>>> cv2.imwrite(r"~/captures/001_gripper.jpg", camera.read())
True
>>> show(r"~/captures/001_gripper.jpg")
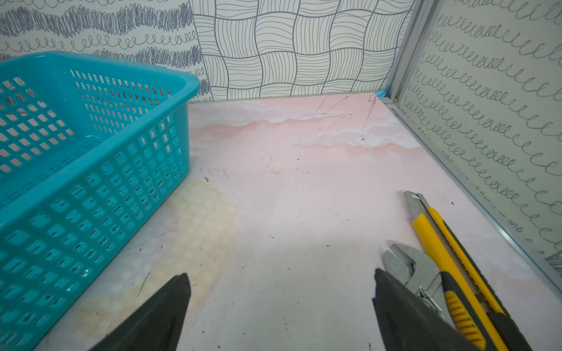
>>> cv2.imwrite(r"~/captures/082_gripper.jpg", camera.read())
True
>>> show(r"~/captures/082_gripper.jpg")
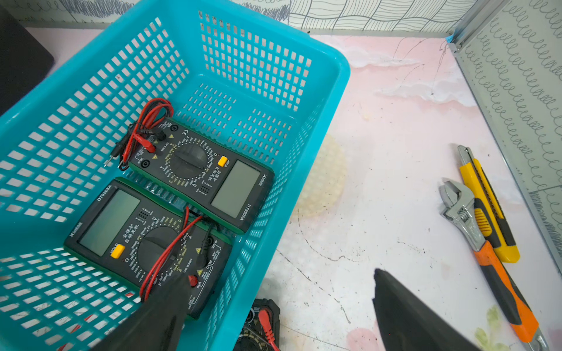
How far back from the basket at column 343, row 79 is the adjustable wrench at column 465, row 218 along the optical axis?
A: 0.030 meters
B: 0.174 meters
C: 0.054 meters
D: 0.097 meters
C
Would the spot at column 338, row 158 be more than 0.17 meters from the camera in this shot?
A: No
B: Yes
B
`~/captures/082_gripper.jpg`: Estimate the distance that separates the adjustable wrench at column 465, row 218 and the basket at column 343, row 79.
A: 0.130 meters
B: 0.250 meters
B
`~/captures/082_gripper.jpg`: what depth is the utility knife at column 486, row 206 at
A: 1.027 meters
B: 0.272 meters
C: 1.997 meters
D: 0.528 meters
B
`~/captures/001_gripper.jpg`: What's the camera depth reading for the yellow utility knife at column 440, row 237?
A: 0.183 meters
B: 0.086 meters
A
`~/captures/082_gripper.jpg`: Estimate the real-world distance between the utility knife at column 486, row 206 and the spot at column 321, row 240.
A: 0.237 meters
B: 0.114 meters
A
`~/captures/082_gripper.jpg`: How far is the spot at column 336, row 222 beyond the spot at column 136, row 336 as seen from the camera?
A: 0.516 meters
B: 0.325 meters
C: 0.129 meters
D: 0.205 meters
D
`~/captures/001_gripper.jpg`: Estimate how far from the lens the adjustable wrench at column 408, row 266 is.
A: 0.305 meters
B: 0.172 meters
B
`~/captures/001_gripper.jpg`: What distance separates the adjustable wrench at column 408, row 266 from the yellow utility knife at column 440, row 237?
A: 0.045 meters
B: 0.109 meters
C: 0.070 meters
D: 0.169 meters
A
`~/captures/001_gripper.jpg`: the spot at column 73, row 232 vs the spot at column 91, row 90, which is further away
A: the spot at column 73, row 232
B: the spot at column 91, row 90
B
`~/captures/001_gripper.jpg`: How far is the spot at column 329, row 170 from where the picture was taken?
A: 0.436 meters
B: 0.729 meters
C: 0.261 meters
C
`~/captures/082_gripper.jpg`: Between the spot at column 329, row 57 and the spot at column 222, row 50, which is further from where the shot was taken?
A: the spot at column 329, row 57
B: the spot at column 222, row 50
B
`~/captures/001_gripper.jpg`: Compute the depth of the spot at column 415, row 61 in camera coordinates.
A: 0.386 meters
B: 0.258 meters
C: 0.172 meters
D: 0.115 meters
A
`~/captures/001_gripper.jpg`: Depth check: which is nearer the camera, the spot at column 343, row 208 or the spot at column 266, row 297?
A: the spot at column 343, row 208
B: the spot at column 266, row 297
B
